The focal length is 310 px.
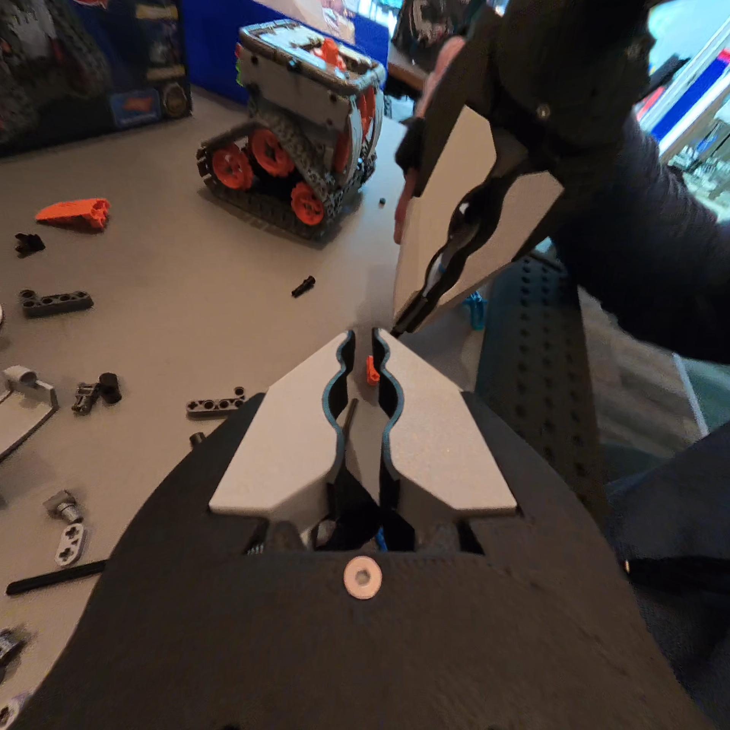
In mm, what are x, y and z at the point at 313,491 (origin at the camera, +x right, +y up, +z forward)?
(-11, -28, 68)

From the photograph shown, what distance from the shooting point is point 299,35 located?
25.1 centimetres

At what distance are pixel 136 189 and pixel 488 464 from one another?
1.147 ft

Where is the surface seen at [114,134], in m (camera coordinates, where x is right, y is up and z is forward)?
(-0.247, 0.228, 0.303)

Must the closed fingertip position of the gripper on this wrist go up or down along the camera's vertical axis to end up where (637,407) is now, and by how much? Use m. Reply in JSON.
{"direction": "down", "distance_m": 0.223}

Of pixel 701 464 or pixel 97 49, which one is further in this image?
pixel 97 49

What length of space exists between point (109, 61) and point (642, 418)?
2.042 metres

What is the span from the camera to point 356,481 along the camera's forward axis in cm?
18.3

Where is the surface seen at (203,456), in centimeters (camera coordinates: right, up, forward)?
(-3.9, -2.2, 7.4)

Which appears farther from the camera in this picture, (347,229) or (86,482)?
(347,229)

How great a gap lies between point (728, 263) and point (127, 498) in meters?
0.483

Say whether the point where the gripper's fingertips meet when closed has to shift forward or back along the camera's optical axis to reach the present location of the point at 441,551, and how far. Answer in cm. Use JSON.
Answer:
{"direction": "back", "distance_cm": 9.6}

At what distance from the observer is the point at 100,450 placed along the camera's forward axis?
156 mm

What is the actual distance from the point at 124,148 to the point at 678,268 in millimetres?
535

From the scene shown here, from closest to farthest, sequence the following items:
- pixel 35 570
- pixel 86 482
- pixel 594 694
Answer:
pixel 594 694 < pixel 35 570 < pixel 86 482

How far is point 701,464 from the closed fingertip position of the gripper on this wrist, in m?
0.271

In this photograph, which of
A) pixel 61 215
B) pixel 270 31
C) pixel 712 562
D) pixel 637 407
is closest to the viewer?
pixel 712 562

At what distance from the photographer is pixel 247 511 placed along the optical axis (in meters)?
0.063

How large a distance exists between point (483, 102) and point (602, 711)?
0.611ft

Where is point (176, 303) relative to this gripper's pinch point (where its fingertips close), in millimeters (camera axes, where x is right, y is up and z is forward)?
(-133, 28, 65)

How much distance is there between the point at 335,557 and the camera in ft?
0.170

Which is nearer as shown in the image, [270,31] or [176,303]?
[176,303]

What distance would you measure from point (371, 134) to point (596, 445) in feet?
1.099

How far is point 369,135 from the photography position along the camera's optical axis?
296mm

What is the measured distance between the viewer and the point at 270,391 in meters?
0.096

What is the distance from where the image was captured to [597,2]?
0.123m

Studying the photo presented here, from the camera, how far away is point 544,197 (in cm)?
15.2
